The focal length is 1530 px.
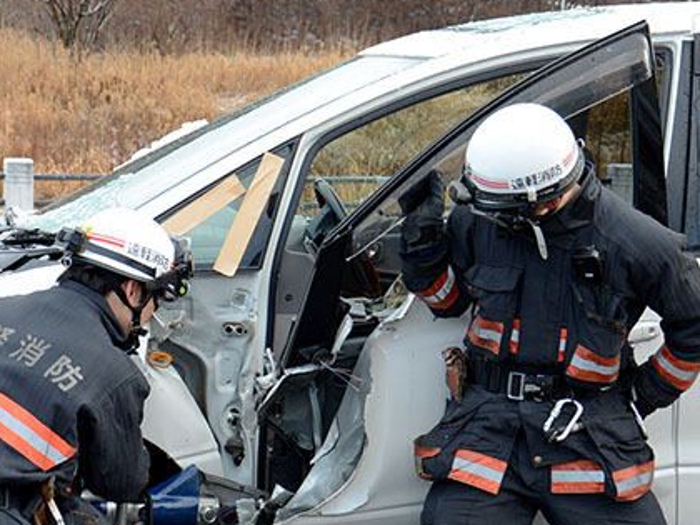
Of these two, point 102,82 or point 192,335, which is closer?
point 192,335

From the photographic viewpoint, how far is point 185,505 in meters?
4.10

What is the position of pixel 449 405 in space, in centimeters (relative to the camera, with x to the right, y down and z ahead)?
(27, 39, 416)

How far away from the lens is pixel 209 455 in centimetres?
420

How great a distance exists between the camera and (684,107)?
4.42 metres

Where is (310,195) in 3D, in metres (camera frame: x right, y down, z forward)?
(-0.11, -0.20, 4.56)

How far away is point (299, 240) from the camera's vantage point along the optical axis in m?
4.58

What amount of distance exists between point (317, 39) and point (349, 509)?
4821 cm

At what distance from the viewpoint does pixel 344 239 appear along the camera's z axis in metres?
4.23

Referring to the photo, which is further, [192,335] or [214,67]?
[214,67]

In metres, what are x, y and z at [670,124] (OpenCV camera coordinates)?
(0.93, -0.40, 4.41)

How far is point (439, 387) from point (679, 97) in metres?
1.10

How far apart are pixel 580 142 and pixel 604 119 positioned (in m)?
0.40

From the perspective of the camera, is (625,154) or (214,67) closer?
(625,154)

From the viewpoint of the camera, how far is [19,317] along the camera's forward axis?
3891 mm

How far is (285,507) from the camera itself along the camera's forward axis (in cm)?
419

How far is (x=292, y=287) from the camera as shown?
175 inches

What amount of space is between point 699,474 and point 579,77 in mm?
1161

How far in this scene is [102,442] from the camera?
3853 mm

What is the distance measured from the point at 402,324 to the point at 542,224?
1.62ft

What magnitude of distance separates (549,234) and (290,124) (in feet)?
2.67
